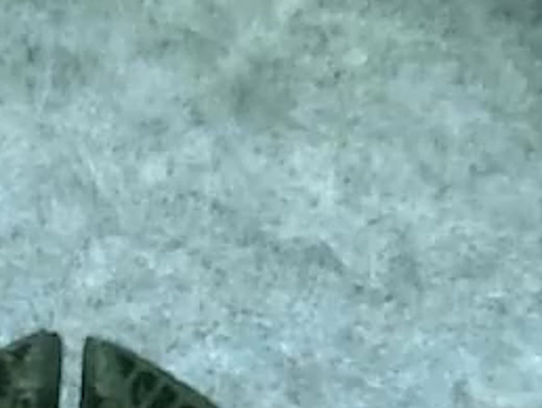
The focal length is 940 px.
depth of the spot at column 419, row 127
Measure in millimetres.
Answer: 142 mm
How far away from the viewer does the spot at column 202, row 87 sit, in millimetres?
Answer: 140 mm
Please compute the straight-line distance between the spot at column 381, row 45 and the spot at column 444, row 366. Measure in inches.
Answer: 1.9 in
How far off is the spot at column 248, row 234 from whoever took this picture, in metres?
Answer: 0.137 m
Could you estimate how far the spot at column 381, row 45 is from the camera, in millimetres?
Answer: 144 mm
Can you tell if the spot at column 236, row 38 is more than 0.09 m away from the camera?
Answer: yes
